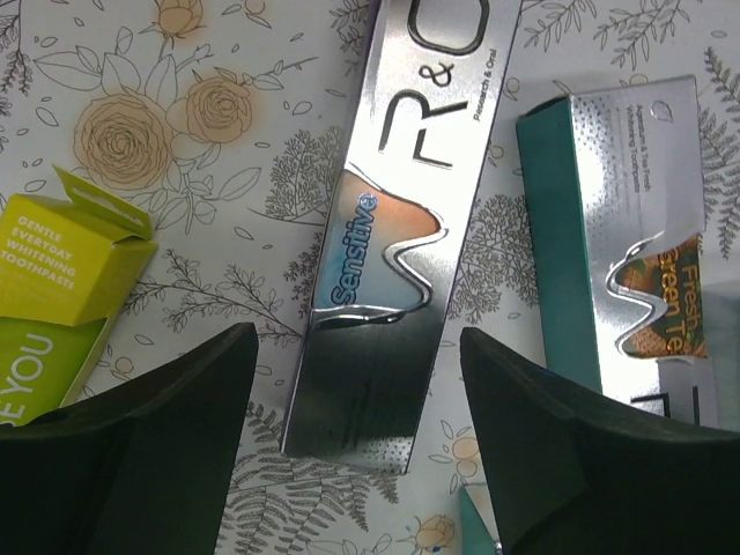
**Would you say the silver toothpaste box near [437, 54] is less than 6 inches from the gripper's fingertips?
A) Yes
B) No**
A

